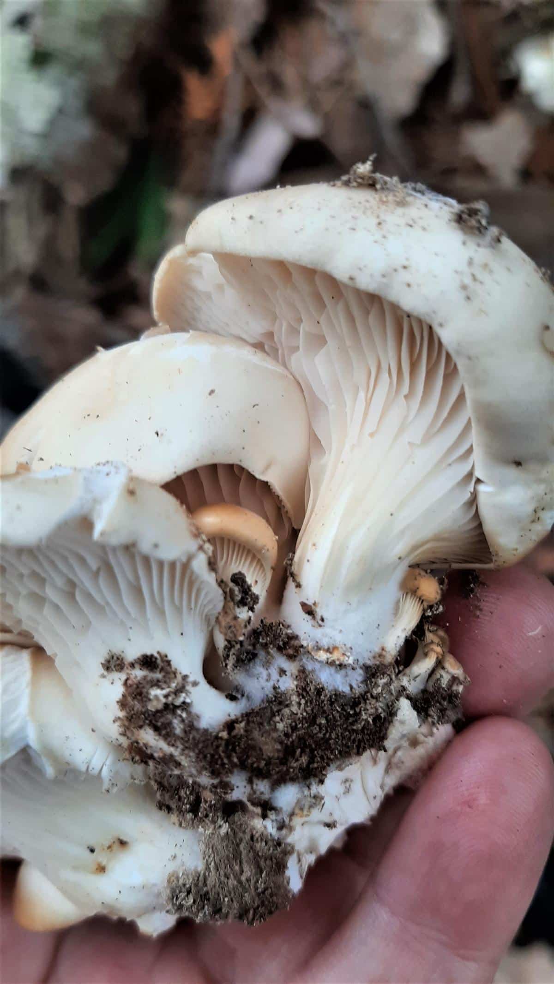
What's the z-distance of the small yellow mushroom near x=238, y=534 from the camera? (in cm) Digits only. 12
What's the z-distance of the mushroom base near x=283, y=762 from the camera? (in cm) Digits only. 13
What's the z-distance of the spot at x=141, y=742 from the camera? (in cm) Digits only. 13
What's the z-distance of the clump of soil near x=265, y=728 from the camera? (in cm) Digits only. 13
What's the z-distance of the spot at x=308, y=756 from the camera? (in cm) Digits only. 13
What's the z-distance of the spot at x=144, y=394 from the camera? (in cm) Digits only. 13
